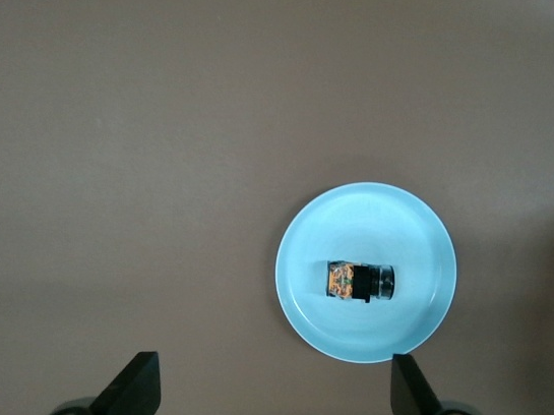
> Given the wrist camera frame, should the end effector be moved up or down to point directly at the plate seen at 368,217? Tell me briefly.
Up, toward the plate seen at 368,217.
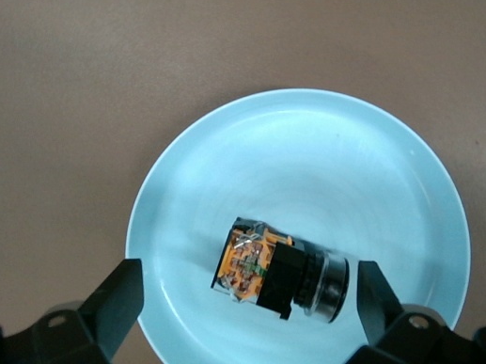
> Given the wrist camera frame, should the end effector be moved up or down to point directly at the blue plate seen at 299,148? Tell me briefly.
Up, toward the blue plate seen at 299,148.
